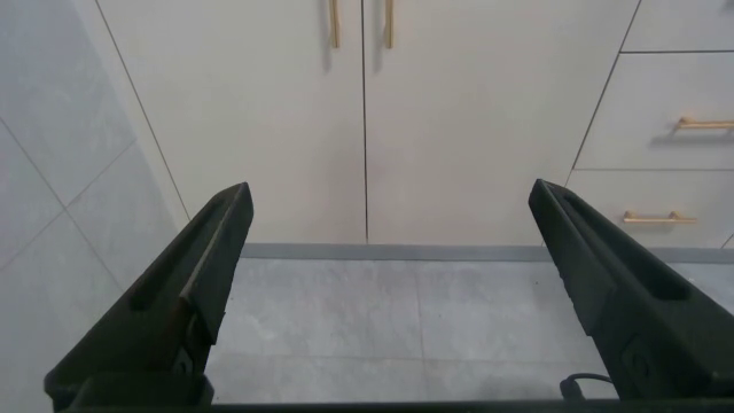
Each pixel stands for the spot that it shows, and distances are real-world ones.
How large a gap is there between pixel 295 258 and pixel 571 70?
0.753 m

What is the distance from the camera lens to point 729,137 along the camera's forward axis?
28.61 inches

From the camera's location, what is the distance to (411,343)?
2.765 ft

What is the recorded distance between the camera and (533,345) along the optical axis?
839 millimetres

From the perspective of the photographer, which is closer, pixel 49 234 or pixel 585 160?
pixel 49 234

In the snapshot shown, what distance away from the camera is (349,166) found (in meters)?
0.769

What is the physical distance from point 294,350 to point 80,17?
721mm

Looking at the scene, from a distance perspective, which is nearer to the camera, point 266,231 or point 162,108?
point 162,108

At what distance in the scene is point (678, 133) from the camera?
0.719 metres

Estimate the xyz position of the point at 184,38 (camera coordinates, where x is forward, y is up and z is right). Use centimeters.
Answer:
(59.8, 27.8, -29.8)

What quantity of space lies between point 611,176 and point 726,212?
33.8 cm

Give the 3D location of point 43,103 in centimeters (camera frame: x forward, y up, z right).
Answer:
(50.1, 14.5, -44.4)

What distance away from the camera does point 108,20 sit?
574 mm

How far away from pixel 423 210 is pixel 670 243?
64.0 cm

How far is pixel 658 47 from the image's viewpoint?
0.612 metres

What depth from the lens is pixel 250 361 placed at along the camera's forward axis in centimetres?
81.1

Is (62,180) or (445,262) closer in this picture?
(62,180)
